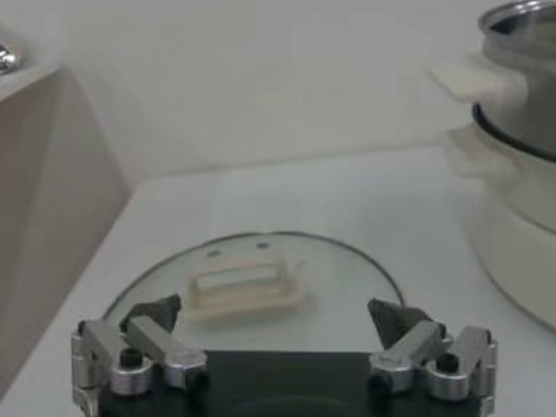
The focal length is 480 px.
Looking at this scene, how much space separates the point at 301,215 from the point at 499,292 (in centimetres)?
23.9

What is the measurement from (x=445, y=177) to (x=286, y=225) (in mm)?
215

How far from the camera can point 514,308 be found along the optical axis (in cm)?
41.4

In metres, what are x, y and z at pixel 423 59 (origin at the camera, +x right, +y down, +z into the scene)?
(0.199, -0.205, 0.657)

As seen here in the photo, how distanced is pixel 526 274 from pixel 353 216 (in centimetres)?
21.9

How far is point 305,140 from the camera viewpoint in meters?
0.717

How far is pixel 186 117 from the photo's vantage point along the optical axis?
0.709 metres

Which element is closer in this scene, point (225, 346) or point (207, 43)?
point (225, 346)

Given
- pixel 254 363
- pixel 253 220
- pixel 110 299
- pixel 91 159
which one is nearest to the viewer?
pixel 254 363

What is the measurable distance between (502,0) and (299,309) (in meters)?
0.483

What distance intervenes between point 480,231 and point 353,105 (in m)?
0.301

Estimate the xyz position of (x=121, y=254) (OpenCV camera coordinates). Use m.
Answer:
(-0.187, 0.055, 0.568)

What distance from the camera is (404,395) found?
0.481 ft

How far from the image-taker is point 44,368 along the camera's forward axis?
42.8 cm

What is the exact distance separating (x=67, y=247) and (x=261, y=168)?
0.385 meters

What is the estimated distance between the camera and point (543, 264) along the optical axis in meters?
0.363

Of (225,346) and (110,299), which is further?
(110,299)

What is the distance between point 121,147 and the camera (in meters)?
0.739

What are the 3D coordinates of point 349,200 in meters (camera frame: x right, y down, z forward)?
(0.088, -0.010, 0.603)

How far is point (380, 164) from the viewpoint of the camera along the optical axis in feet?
2.222

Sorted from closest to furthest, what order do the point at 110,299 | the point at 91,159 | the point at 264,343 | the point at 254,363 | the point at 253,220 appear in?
the point at 254,363
the point at 264,343
the point at 110,299
the point at 253,220
the point at 91,159

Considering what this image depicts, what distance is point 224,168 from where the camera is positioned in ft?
2.425

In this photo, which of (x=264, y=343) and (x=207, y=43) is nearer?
(x=264, y=343)
